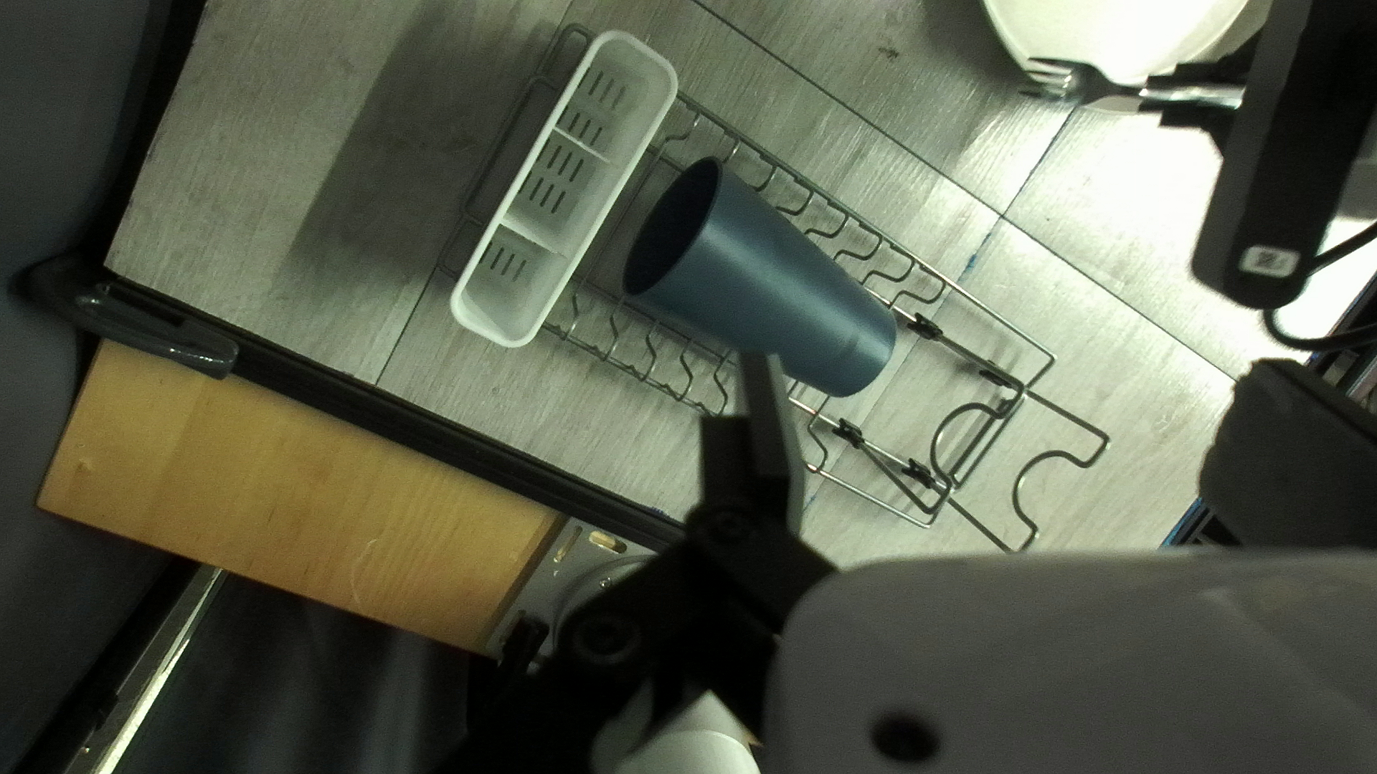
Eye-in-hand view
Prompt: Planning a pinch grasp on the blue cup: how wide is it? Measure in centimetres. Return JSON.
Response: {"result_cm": 7.2}

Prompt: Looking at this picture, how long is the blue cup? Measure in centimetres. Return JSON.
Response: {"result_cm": 16.0}

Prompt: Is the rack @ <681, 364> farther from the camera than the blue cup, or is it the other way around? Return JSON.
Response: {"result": "rack"}

